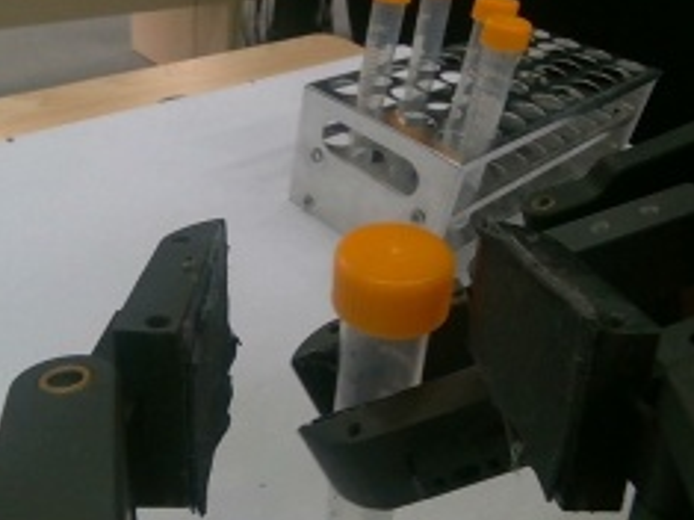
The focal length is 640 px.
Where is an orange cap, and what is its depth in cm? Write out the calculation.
Pixel: (394, 258)
Edges: (336, 275), (451, 285)
Size in the image = sqrt((451 - 336)**2 + (285 - 275)**2) = 115 px
Actual size ~ 1.6 cm
Depth = focal length * actual size / size in the image = 640 * 1.6 / 115 = 8.9 cm
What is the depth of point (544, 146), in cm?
35.1
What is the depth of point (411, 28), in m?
1.392
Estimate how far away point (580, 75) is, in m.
0.398
